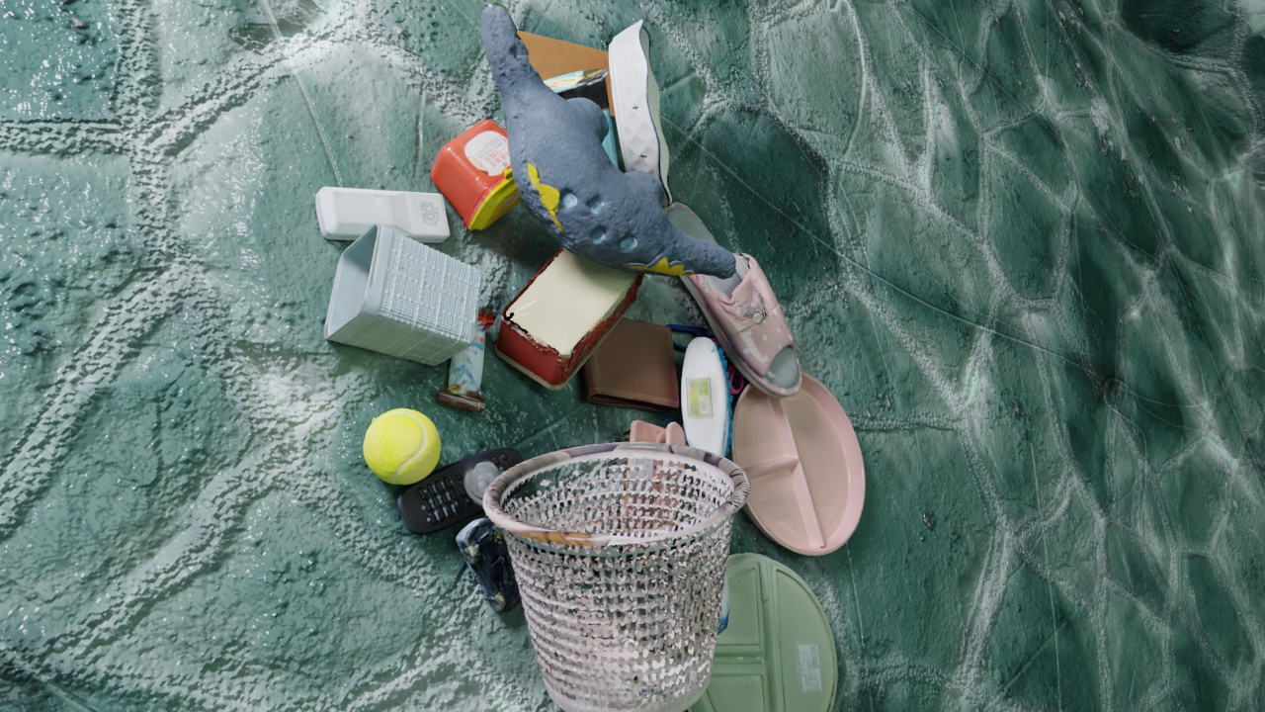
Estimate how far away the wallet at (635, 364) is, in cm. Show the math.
Edges: (580, 372), (677, 372)
True span ~ 10.6 cm
Span in pixels = 677 - 580 = 97 px
Focal length ~ 910 px
Distance from the camera = focal length * true span / span in pixels = 910 * 10.6 / 97 = 99.4 cm
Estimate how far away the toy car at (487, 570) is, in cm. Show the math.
Edges: (471, 521), (511, 609)
True span ~ 8.7 cm
Span in pixels = sqrt((511 - 471)**2 + (609 - 521)**2) = 97 px
Distance from the camera = focal length * true span / span in pixels = 910 * 8.7 / 97 = 81.6 cm
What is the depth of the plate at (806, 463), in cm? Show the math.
Edges: (802, 372), (802, 554)
True span ~ 22.0 cm
Span in pixels = 554 - 372 = 182 px
Distance from the camera = focal length * true span / span in pixels = 910 * 22.0 / 182 = 110.0 cm
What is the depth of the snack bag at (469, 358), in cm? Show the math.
Edges: (481, 309), (469, 410)
True span ~ 9.8 cm
Span in pixels = sqrt((481 - 469)**2 + (410 - 309)**2) = 102 px
Distance from the camera = focal length * true span / span in pixels = 910 * 9.8 / 102 = 87.4 cm
